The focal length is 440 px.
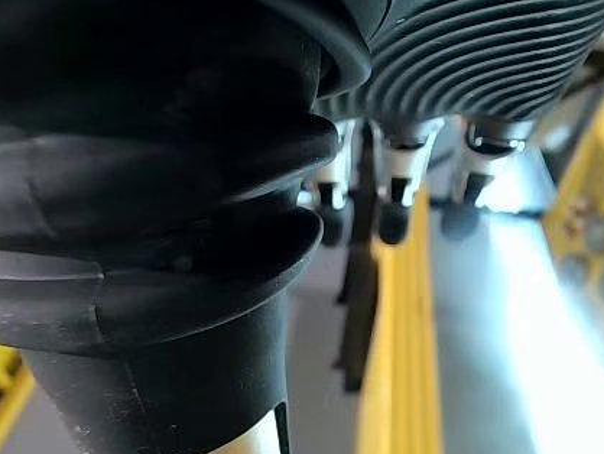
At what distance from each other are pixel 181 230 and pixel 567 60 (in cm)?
8.1

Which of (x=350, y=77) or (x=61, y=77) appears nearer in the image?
(x=61, y=77)

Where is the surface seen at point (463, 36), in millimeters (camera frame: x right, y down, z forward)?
(28, -33, 80)

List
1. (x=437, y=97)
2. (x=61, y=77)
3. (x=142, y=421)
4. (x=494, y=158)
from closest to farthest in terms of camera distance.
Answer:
(x=61, y=77) < (x=142, y=421) < (x=437, y=97) < (x=494, y=158)

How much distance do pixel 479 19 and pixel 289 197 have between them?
0.143 ft

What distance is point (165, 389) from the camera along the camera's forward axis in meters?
0.07

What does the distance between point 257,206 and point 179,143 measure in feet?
0.05

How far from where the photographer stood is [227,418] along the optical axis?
73 millimetres

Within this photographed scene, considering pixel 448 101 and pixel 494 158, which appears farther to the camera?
pixel 494 158

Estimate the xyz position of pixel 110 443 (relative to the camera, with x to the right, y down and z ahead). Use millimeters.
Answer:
(-32, 36, 71)

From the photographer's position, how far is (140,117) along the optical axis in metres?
0.05

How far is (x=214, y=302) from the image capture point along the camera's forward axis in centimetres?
6.1

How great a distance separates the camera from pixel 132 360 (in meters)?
0.06

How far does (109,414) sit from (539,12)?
9.7 centimetres

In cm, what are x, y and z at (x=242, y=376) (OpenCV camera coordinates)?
(-1.0, 2.5, 7.1)

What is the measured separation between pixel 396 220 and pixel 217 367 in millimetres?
124

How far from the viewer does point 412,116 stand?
101mm

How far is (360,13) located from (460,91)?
0.04m

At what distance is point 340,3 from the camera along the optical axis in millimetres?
59

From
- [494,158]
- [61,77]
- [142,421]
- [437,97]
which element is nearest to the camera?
[61,77]

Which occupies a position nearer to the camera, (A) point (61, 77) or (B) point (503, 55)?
(A) point (61, 77)

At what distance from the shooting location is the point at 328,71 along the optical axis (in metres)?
0.07

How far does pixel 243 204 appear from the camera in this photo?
0.06 metres
